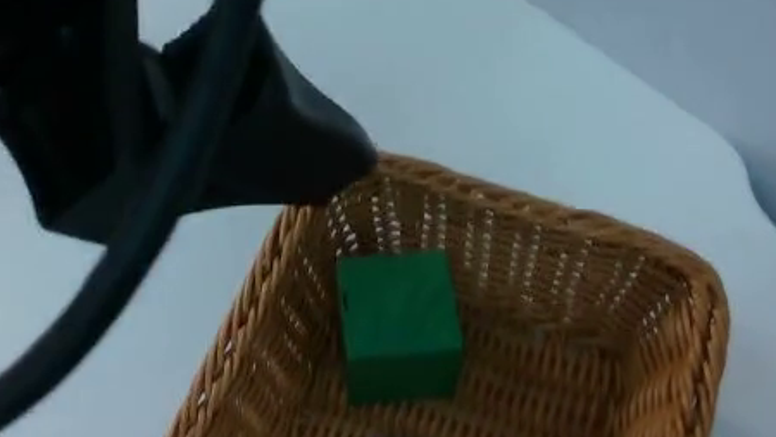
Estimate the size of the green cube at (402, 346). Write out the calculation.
True size ≈ 6.7 cm
Opposite edges: (395, 256), (407, 400)
Size in pixels = √((407 - 395)² + (400 - 256)²) = 144 px
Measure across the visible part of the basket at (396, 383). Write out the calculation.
True size ≈ 20.9 cm
Opposite edges: (195, 383), (718, 383)
Size in pixels = 718 - 195 = 523 px
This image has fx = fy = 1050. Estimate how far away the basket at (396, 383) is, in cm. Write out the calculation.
Distance from the camera = focal length · true size / size in pixels = 1050 · 20.9 / 523 = 42.0 cm
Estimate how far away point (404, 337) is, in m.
0.43
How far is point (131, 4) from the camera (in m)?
0.18
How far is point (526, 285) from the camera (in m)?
0.49
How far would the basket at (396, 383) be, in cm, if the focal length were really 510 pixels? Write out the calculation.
Distance from the camera = focal length · true size / size in pixels = 510 · 20.9 / 523 = 20.4 cm
